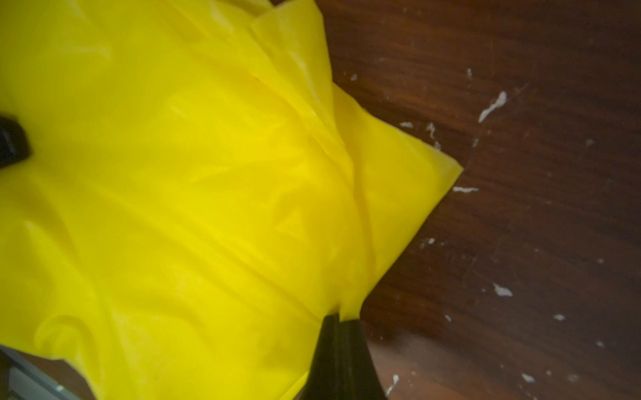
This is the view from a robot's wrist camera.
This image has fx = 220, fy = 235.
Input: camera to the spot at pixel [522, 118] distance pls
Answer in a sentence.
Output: In this image, the depth of the spot at pixel [522, 118] is roughly 8.9 cm.
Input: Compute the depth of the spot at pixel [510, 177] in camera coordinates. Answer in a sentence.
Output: Measured from the camera, the spot at pixel [510, 177] is 9.1 cm away.
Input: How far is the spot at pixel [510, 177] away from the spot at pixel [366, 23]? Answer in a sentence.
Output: The straight-line distance between the spot at pixel [510, 177] and the spot at pixel [366, 23] is 8.6 cm.
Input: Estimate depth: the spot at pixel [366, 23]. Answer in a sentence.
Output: The camera depth at the spot at pixel [366, 23] is 9.7 cm.
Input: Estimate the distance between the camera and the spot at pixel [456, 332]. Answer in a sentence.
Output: The range from the camera to the spot at pixel [456, 332] is 10.2 cm.
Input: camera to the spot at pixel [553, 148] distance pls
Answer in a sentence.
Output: The picture puts the spot at pixel [553, 148] at a depth of 8.7 cm.
